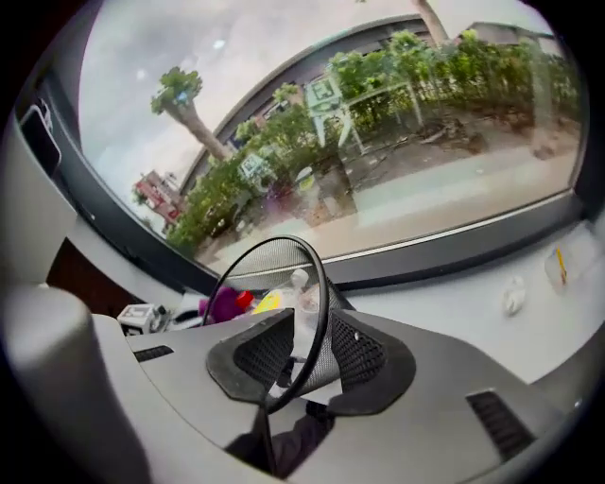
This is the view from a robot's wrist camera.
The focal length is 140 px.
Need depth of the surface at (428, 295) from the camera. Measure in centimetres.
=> About 22.7 centimetres.
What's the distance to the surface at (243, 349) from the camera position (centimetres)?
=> About 5.7 centimetres.
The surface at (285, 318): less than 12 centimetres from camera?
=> Yes.
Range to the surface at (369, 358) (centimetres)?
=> About 6.0 centimetres.
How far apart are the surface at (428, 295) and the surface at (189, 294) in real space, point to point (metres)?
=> About 1.370 metres.
